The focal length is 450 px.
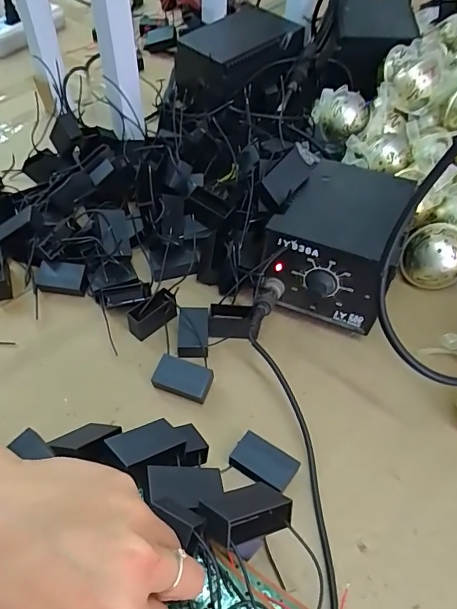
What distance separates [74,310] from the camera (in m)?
0.450

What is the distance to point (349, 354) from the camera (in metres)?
0.425

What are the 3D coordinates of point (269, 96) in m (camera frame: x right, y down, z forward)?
(0.050, -0.268, 0.662)

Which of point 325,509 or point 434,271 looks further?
point 434,271

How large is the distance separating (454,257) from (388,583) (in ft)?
0.984

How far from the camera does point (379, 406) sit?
15.42 inches

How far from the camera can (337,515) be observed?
326mm

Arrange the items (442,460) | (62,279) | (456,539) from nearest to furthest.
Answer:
(456,539) < (442,460) < (62,279)

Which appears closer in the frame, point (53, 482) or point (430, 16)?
point (53, 482)

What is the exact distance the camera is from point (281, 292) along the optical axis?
1.439ft

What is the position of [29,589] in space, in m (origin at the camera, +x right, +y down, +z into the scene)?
(-0.074, 0.107, 0.148)

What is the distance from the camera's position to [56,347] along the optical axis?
1.375 feet

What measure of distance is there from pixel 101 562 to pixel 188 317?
0.289 metres

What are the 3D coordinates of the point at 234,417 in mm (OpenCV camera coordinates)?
(5, 97, 370)

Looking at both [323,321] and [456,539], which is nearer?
[456,539]

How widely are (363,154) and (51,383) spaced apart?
1.412 ft

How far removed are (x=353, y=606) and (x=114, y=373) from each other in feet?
0.868

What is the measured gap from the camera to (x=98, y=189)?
1.711 ft

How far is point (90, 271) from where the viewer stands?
0.462 meters

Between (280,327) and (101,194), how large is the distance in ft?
0.832

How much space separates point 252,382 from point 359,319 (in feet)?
0.373

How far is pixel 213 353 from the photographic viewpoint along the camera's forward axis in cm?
42.1

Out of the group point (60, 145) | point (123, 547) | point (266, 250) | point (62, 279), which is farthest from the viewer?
point (60, 145)
